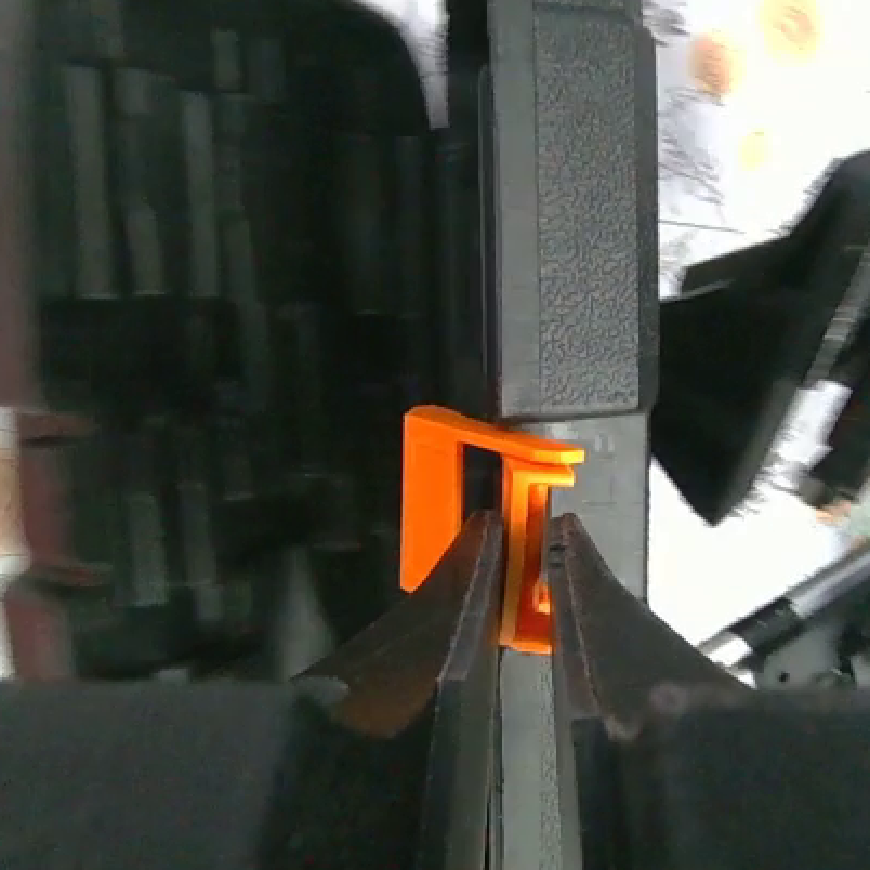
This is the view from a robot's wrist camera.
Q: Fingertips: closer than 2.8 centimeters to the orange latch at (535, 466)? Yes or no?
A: yes
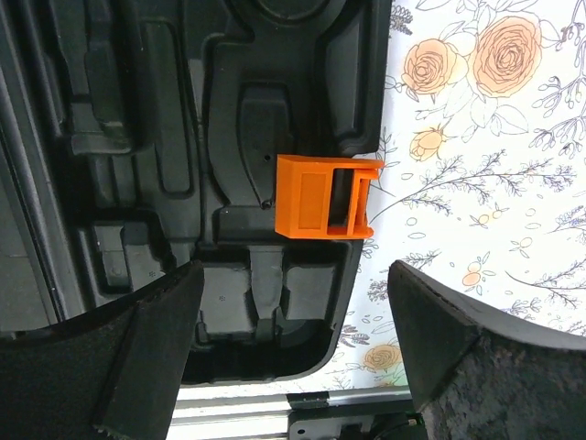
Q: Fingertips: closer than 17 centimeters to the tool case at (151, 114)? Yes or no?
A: yes
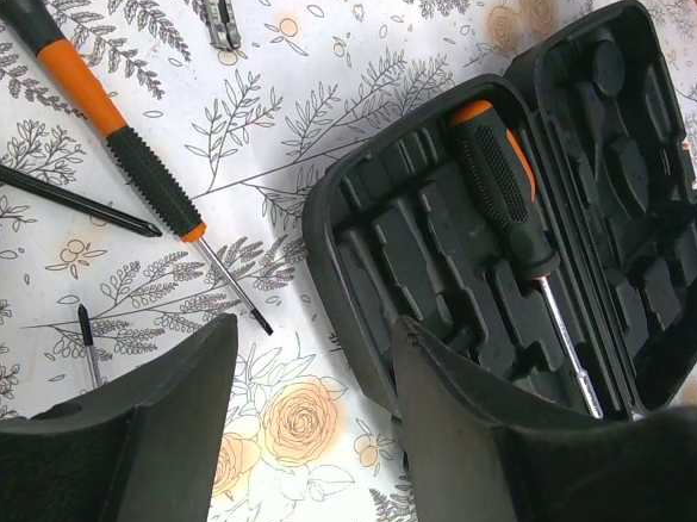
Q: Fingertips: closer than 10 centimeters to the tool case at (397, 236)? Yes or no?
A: yes
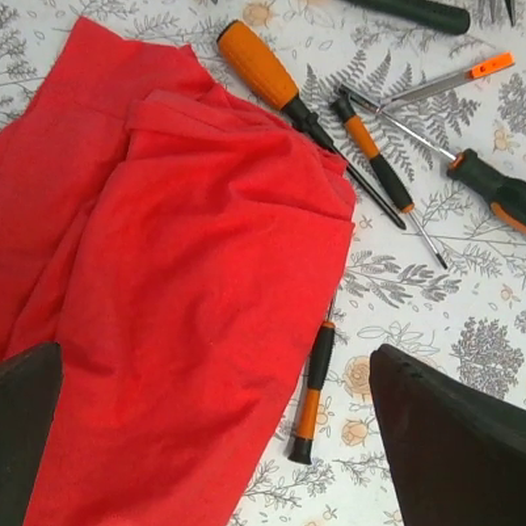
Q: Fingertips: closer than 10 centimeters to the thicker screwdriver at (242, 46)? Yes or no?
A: no
